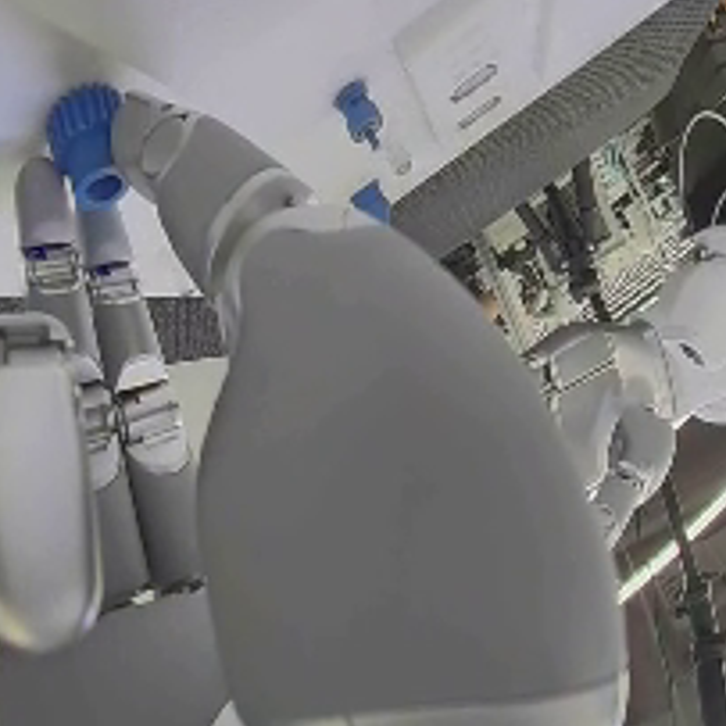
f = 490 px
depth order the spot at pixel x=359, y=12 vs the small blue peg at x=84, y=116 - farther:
The spot at pixel x=359, y=12.
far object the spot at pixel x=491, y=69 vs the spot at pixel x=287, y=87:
The spot at pixel x=491, y=69.
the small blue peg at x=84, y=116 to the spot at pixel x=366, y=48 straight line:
103 millimeters.
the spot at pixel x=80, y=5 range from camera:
73 millimeters.
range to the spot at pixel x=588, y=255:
803 millimeters.
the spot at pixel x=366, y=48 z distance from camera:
160 millimeters.
